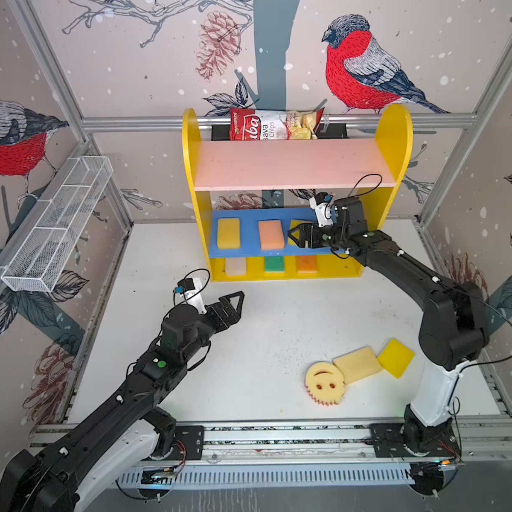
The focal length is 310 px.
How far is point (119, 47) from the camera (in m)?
0.82
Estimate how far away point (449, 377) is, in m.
0.55
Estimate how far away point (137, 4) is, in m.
0.75
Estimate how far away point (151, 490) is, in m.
0.70
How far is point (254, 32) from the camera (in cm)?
80.3
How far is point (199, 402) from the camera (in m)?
0.82
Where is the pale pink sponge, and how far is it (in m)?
(235, 266), 1.048 m
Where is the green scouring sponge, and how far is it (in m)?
(273, 264), 1.067 m
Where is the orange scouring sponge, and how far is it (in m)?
(306, 264), 1.062 m
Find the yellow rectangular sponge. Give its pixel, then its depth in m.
(228, 233), 0.976 m
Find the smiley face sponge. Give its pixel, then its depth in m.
(325, 383), 0.814 m
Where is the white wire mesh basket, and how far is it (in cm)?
(39, 262), 71.7 cm
